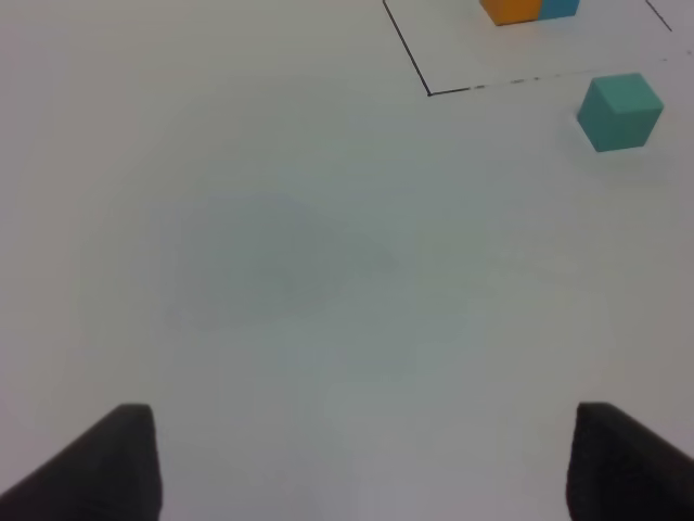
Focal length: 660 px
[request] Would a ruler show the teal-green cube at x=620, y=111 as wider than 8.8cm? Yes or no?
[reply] No
